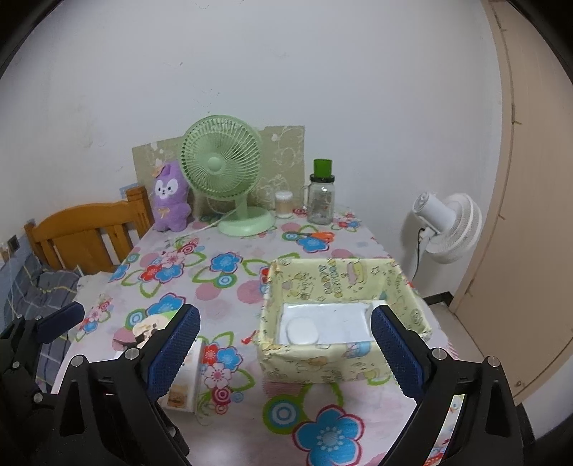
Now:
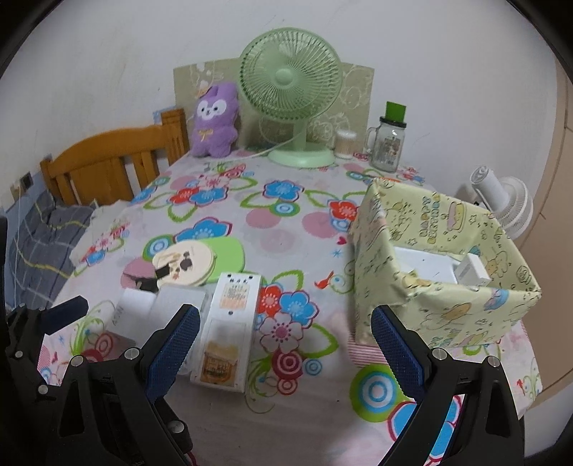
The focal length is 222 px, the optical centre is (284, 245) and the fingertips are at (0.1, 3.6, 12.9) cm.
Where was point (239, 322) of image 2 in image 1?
[188, 370]
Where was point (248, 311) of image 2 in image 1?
[193, 363]
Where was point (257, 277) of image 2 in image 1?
[200, 340]
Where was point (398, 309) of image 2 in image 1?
[268, 362]
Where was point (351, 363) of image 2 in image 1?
[264, 394]
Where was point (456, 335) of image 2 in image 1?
[342, 374]
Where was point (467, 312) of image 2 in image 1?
[328, 361]
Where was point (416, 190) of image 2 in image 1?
[312, 261]
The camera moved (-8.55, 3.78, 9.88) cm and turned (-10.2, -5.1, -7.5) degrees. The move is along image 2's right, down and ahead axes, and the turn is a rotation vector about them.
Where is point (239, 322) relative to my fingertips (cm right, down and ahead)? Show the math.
Same point in image 1: (188, 370)
Lens distortion: too large to triangulate
Depth by eye: about 18.2 cm
Right of the camera: about -4.0 cm
Down from the camera: about 6.6 cm
Offset = (right, down, depth) - fingertips = (-4.0, 6.6, 18.2) - (0.1, 3.6, 12.9) = (-4.1, 3.0, 5.3) cm
Between the fingers? no
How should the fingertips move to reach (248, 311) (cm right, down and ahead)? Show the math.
Same point in image 1: (193, 363)
Lens distortion: too large to triangulate
Depth by eye: about 19.1 cm
Right of the camera: about -3.2 cm
Down from the camera: about 5.9 cm
Offset = (right, down, depth) - fingertips = (-3.2, 5.9, 19.1) - (0.1, 3.6, 12.9) = (-3.3, 2.3, 6.2) cm
Between the fingers? no
